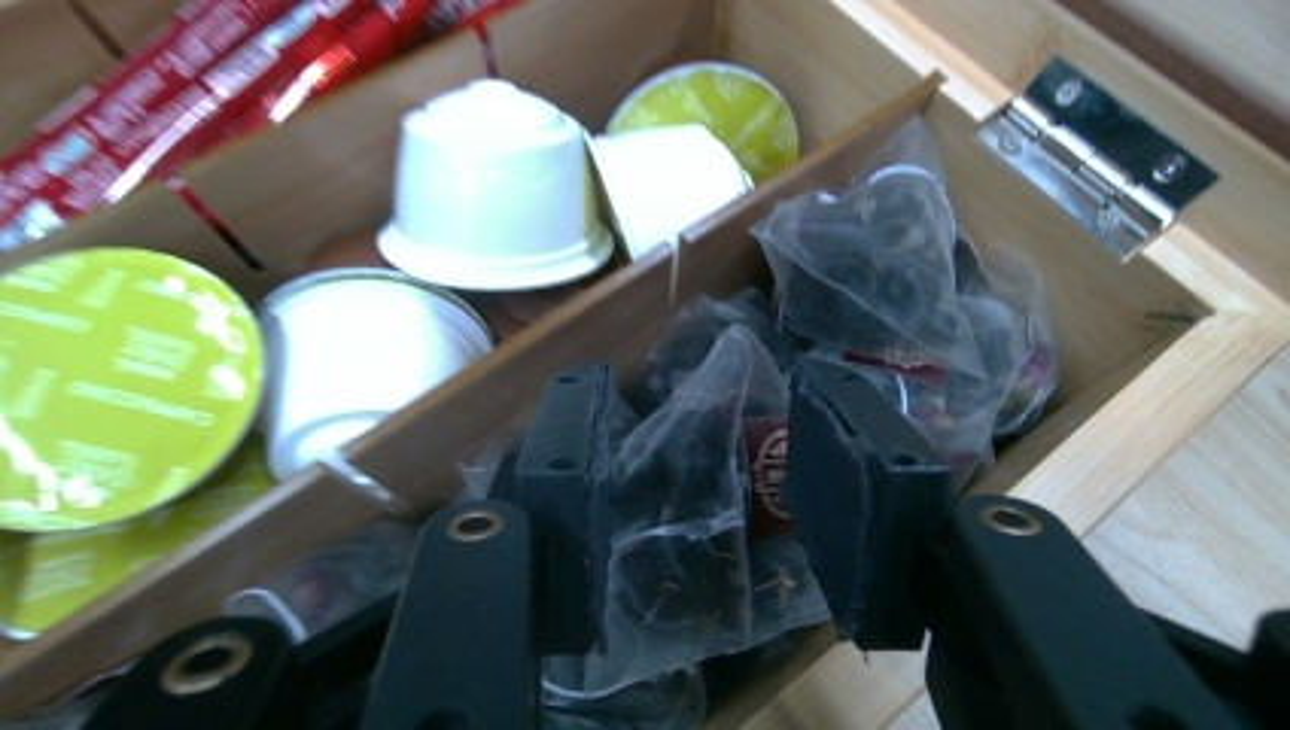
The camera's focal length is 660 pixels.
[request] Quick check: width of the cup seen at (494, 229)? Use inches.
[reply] Probably around 1.7 inches.
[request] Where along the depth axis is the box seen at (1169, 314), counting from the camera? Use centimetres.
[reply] I'd estimate 12.3 centimetres.
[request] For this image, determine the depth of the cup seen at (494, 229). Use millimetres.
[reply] Depth: 134 millimetres.
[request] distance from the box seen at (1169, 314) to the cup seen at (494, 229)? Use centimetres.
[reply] Just about 13.1 centimetres.
